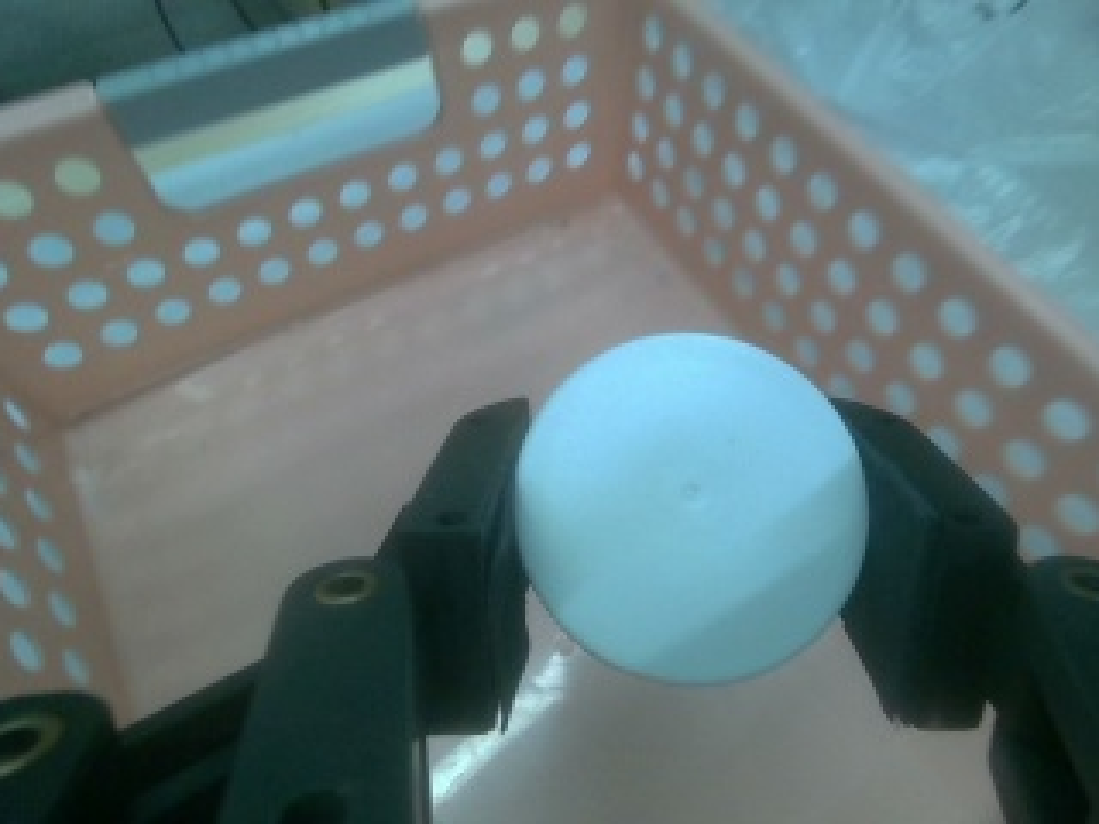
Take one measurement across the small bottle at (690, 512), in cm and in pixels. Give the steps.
Actual size ≈ 3.8 cm
Opposite edges: (690, 334), (690, 681)
Size in the image = 681 - 334 = 347 px
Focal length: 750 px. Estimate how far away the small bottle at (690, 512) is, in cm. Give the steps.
Depth = focal length * actual size / size in the image = 750 * 3.8 / 347 = 8.2 cm
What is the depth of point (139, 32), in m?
1.413
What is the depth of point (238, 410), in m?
0.222
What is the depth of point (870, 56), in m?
0.287
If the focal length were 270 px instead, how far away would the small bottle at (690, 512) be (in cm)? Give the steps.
Depth = focal length * actual size / size in the image = 270 * 3.8 / 347 = 3.0 cm
